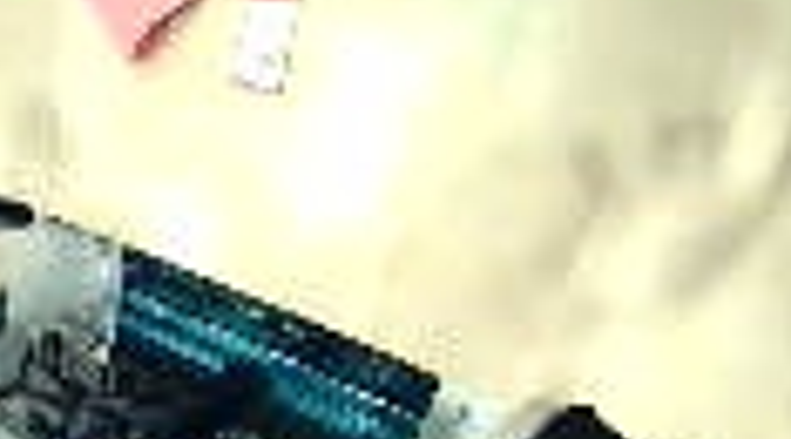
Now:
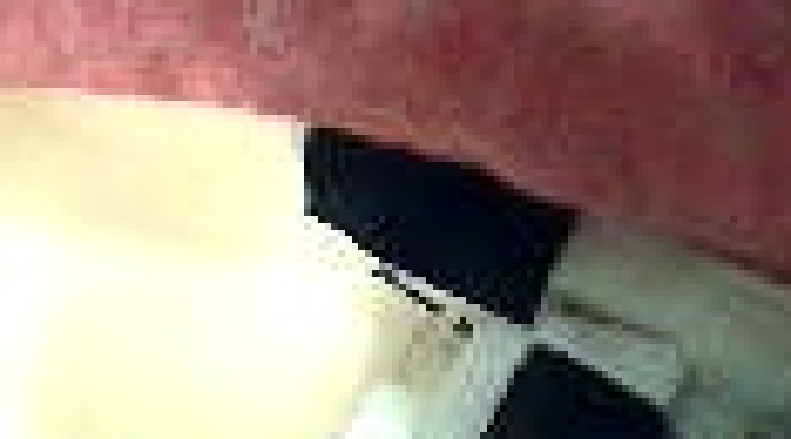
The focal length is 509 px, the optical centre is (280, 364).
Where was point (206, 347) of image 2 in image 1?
[397, 14]
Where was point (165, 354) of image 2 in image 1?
[380, 20]
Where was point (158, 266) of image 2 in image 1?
out of view
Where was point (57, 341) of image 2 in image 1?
[321, 27]
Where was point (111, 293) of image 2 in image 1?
[353, 4]
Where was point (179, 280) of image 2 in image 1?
out of view
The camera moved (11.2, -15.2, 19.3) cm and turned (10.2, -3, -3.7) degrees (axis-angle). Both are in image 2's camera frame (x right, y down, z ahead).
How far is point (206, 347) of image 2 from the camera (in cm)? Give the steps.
Same point in image 1: (397, 14)
Lens distortion: too large to triangulate
Depth by eye ≈ 10.1 cm
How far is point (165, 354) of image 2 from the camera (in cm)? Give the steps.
Same point in image 1: (380, 20)
Lens distortion: too large to triangulate
Depth by eye ≈ 10.7 cm
